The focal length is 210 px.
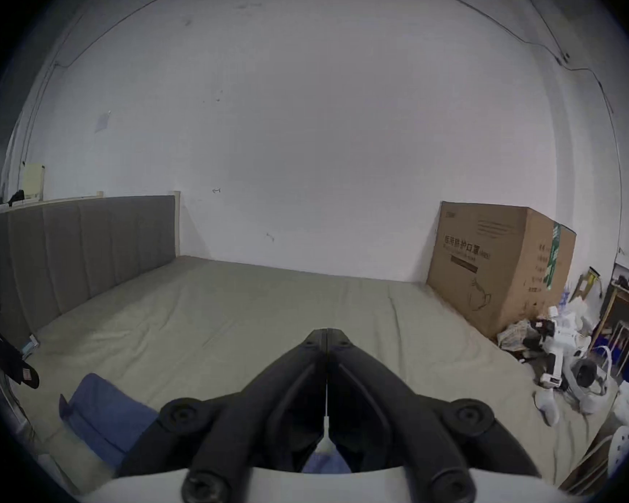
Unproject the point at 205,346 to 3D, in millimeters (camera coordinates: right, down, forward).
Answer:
(-273, 238, 435)

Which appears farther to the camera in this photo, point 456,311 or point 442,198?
point 442,198

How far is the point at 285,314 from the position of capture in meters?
0.653

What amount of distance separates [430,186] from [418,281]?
561mm

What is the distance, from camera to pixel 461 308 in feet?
2.420

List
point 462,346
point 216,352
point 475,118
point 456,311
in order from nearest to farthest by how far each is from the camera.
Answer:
point 216,352, point 462,346, point 456,311, point 475,118

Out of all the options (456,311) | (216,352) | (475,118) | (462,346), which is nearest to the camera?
(216,352)

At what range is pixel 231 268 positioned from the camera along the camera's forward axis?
3.277ft

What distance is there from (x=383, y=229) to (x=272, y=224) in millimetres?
591

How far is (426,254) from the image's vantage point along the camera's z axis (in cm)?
107.5

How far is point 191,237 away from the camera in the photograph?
108.6cm

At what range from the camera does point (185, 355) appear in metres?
0.387

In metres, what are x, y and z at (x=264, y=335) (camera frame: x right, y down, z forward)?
(-0.139, 0.231, 0.529)

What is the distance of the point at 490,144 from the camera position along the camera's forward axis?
2.869 ft

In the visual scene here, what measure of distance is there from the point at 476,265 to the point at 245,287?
3.187 feet

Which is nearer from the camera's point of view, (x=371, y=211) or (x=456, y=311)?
(x=456, y=311)

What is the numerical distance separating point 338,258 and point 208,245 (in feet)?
2.451

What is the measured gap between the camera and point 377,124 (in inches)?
36.13

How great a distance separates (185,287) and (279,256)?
1.706 feet

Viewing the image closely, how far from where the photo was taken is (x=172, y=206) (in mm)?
970

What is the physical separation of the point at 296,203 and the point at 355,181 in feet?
1.059

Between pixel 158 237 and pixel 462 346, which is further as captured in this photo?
pixel 158 237

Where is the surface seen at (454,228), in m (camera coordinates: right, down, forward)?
(0.706, -0.112, 0.875)
